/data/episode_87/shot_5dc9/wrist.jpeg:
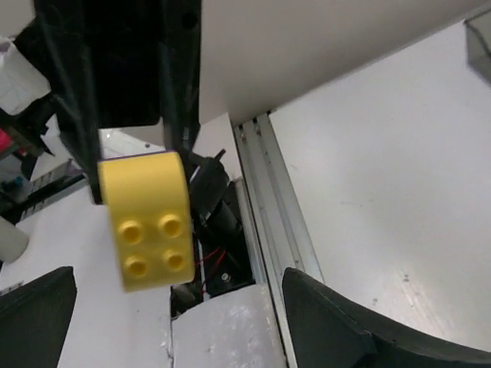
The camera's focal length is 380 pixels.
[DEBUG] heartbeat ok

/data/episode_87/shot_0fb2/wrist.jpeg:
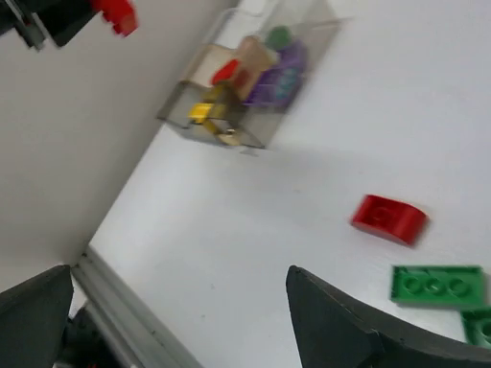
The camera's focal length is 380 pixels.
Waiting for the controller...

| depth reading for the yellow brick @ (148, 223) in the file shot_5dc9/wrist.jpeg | 14.7 cm. |
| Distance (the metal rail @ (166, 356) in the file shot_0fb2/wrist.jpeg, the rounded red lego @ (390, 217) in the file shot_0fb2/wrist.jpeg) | 31.8 cm. |
